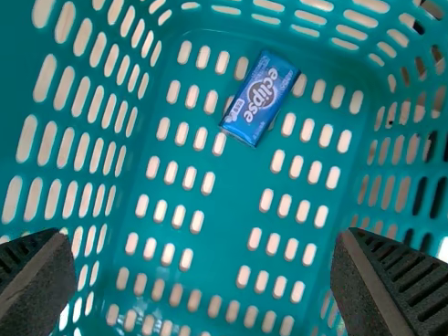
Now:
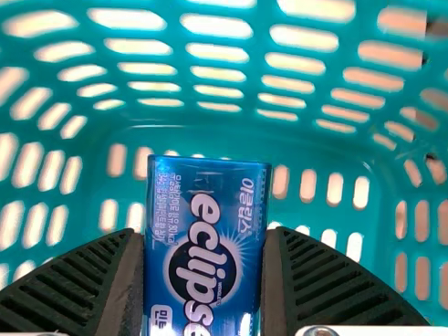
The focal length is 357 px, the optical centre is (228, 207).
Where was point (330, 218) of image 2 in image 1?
[330, 117]
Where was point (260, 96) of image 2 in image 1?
[296, 12]
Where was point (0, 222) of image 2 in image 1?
[120, 66]
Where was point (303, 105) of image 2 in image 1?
[325, 23]
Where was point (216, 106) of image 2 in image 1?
[263, 18]
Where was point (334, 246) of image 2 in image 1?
[330, 137]
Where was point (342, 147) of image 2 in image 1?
[347, 65]
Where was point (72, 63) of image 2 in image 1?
out of view
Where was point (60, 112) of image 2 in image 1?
[160, 3]
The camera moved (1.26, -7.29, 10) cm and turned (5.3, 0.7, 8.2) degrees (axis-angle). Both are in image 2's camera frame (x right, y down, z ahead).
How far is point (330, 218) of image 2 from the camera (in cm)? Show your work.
In image 1: (330, 117)
Lens distortion: small
With the camera's turn undone = (330, 117) rotated by (-5.3, -0.7, -8.2) degrees = (312, 139)
Shift in y = 139 - 218 = -79 px
Pixels from centre = 139 - 207 = -68 px
Depth = (focal length · move down - pixels from centre · move ahead) / shift = (357 · (-7.29) - (-68) · 10) / (-79) = (-2602.53 - (-680)) / (-79) = -1922.53 / (-79) = 24.3 cm
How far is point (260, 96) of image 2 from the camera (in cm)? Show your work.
In image 1: (296, 12)
Lens distortion: small
With the camera's turn undone = (296, 12) rotated by (-5.3, -0.7, -8.2) degrees = (264, 46)
Shift in y = 46 - 96 = -50 px
Pixels from centre = 46 - 207 = -161 px
Depth = (focal length · move down - pixels from centre · move ahead) / shift = (357 · (-7.29) - (-161) · 10) / (-50) = (-2602.53 - (-1610)) / (-50) = -992.53 / (-50) = 19.9 cm
